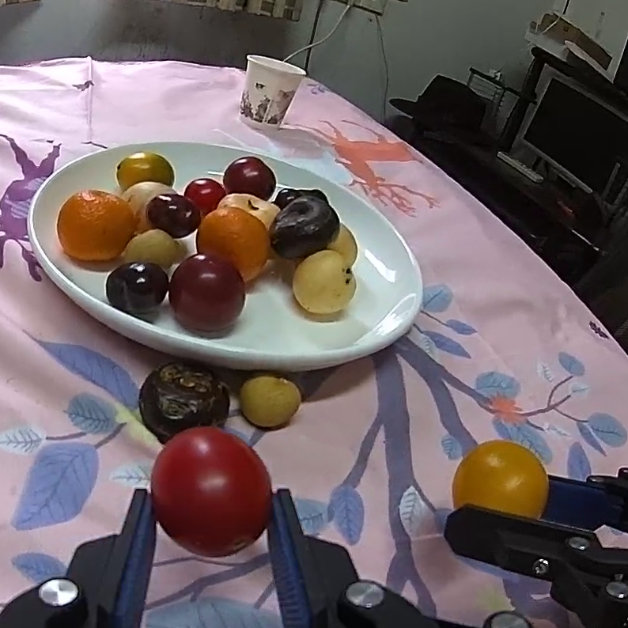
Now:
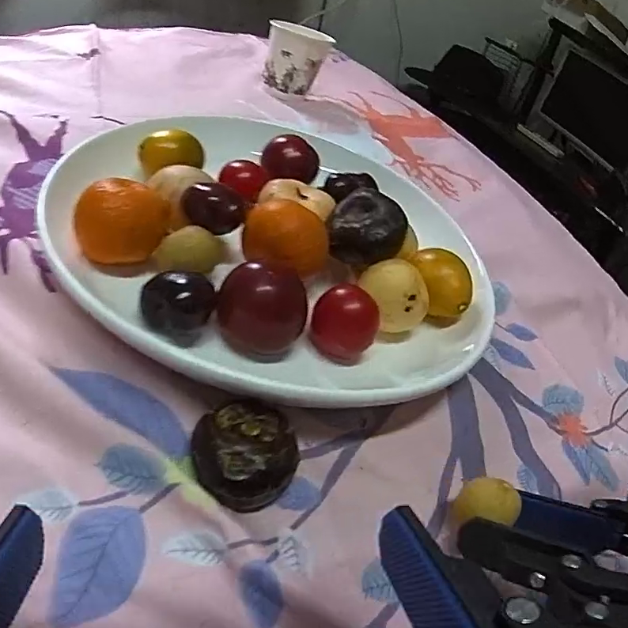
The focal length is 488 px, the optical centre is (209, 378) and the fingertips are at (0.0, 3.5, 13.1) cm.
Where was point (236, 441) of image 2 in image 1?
[175, 389]
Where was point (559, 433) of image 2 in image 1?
[491, 411]
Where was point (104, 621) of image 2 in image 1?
[58, 527]
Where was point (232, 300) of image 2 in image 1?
[180, 285]
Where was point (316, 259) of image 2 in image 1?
[257, 254]
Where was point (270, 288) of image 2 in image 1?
[213, 275]
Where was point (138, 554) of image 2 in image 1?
[90, 478]
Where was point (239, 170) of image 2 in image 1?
[202, 187]
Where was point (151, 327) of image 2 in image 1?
[116, 308]
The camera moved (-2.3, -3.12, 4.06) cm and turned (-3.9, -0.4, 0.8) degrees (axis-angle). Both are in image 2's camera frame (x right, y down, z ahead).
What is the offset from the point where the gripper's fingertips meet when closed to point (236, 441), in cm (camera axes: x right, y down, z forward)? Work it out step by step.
In image 1: (175, 389)
Lens distortion: small
With the camera's turn undone = (175, 389) rotated by (3.9, 0.4, -0.8) degrees = (178, 356)
Disparity in y = 356 - 441 = -85 px
Pixels from centre = 356 - 378 = -22 px
Depth = (focal length * move down - pixels from centre * move ahead) / disparity = (488 * (-3.12) - (-22) * 4.06) / (-85) = (-1522.56 - (-89.32)) / (-85) = -1433.24 / (-85) = 16.9 cm
Right of the camera = (x - centre x) * depth / focal length = (236 - 209) * 16.9 / 488 = 0.9 cm
Down from the camera = (y - centre y) * depth / focal length = (441 - 378) * 16.9 / 488 = 2.2 cm
Offset = (right, down, depth) - fingertips = (0.9, 2.2, 16.9) - (0.0, 3.5, 13.1) = (0.9, -1.3, 3.8) cm
Would the fingertips close on that exact spot? no
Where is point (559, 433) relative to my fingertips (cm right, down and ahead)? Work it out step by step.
In image 1: (491, 411)
Lens distortion: too large to triangulate
Depth ~ 22.5 cm
Right of the camera ~ 20.0 cm
Down from the camera ~ 3.2 cm
Offset = (right, down, depth) - fingertips = (20.0, 3.2, 22.5) - (0.0, 3.5, 13.1) = (20.0, -0.3, 9.4) cm
Would the fingertips close on that exact spot? no
